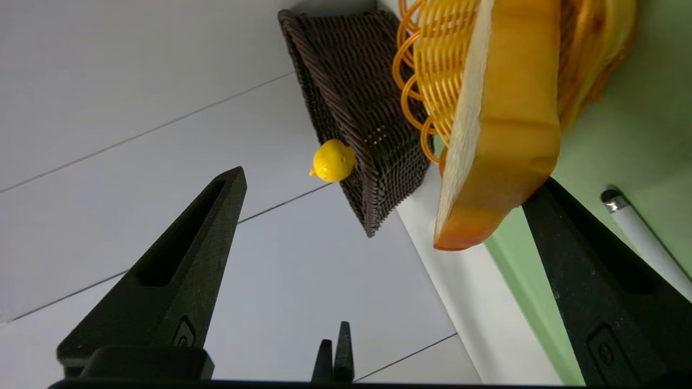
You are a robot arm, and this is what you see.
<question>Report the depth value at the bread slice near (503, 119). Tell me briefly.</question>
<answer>84 mm or so.</answer>
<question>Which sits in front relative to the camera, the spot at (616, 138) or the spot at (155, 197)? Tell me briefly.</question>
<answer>It looks like the spot at (616, 138) is nearer.</answer>
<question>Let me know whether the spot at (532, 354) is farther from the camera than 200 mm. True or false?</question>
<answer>True</answer>
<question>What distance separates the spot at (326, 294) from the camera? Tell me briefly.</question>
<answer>Around 746 mm.</answer>
